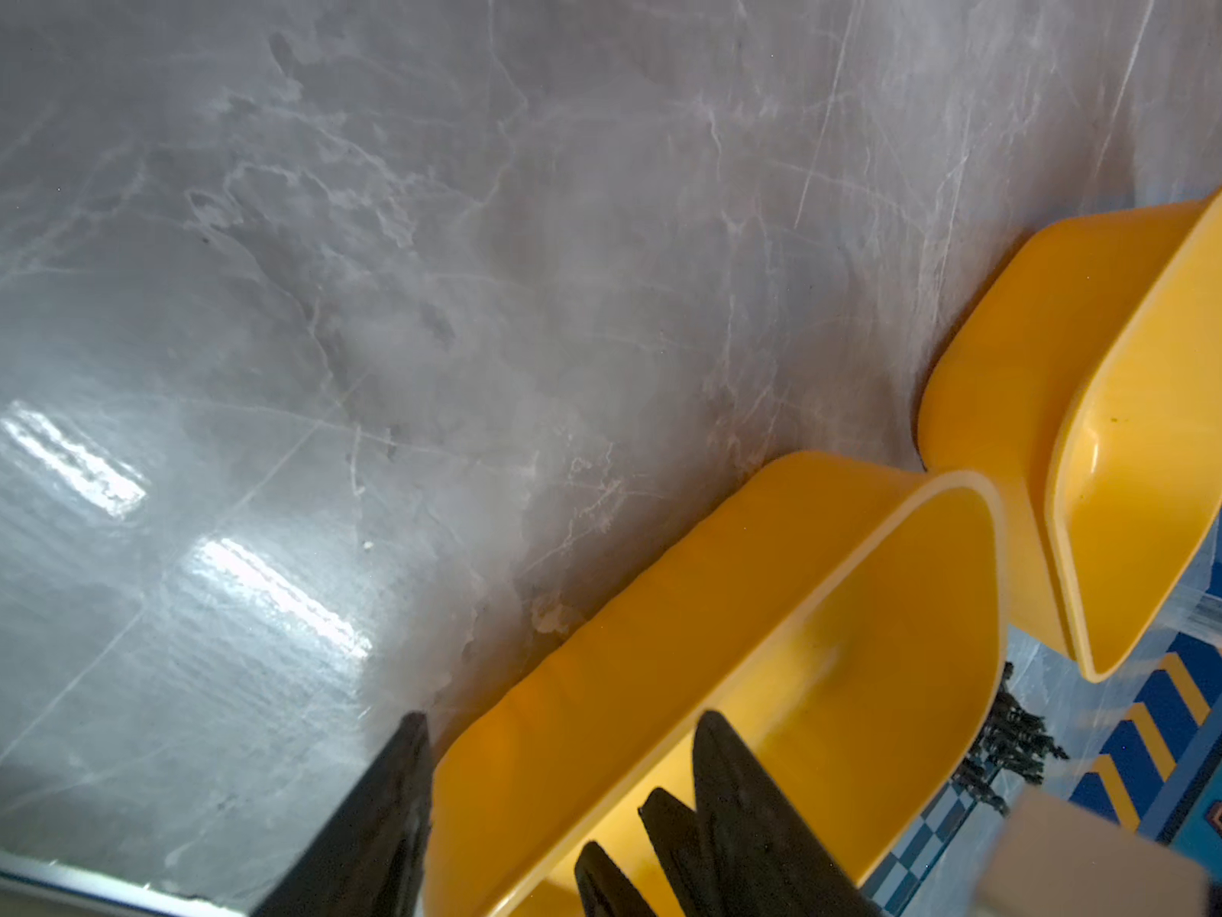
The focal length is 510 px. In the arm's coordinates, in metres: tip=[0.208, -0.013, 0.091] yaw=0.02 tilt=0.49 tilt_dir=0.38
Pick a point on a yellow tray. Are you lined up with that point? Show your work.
Yellow tray: pixel (886, 587)
Spot straight below the gripper: (443, 546)
Gap right in the image: about 0.208 m
Gap up in the image: about -0.058 m
Image right, in the arm's axes = (cos(yaw), sin(yaw)) = (cos(0.02), sin(0.02)) = (1.000, 0.020)
Image up, in the arm's axes = (-sin(yaw), cos(yaw)) = (-0.020, 1.000)
Move = gap right * image right + gap up * image up = 0.208 * (1.000, 0.020) + (-0.058) * (-0.020, 1.000) = (0.209, -0.054) m
New position = tip + move = (0.208, -0.013) + (0.209, -0.054) = (0.417, -0.067) m
Length of the move = sqrt(0.209^2 + (-0.054)^2) = 0.216 m
Lined up (within 0.02 m)? 0.216 >= 0.02, so no
